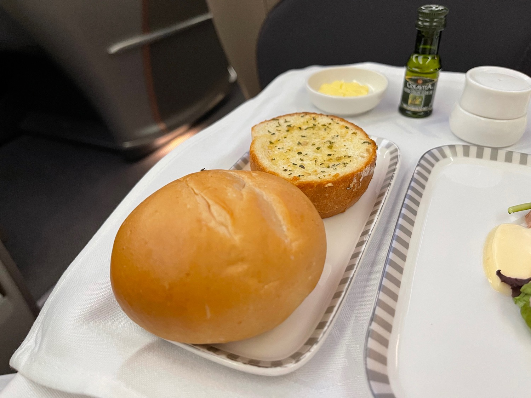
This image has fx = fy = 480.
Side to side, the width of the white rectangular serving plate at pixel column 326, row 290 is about 0.09 meters.
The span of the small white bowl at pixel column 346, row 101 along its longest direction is 0.07 meters.
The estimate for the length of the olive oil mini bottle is 0.09 meters.
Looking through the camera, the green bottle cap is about 0.35 meters away.
